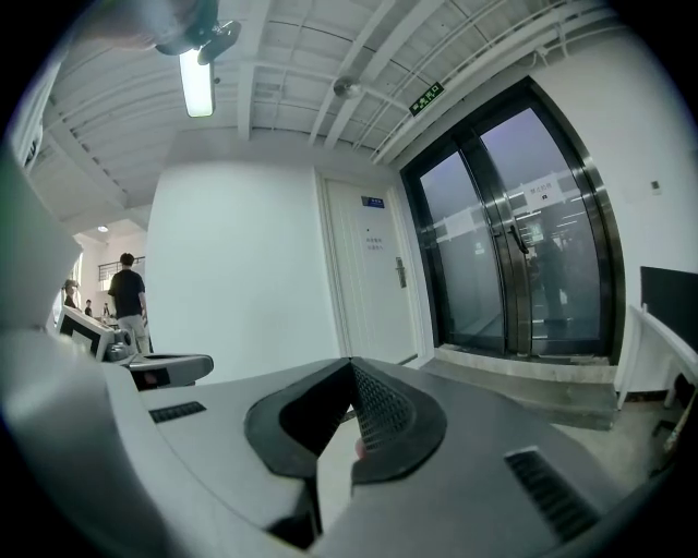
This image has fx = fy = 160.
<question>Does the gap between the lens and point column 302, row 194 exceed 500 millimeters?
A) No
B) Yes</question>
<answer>B) Yes</answer>
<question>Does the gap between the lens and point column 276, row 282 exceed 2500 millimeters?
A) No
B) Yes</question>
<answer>A) No</answer>
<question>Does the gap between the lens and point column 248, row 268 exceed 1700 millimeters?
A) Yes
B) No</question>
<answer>B) No</answer>
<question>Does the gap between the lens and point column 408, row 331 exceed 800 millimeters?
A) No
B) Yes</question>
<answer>B) Yes</answer>
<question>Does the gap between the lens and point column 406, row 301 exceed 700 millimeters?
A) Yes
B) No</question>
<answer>A) Yes</answer>
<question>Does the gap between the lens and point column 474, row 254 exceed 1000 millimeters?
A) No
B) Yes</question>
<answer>B) Yes</answer>
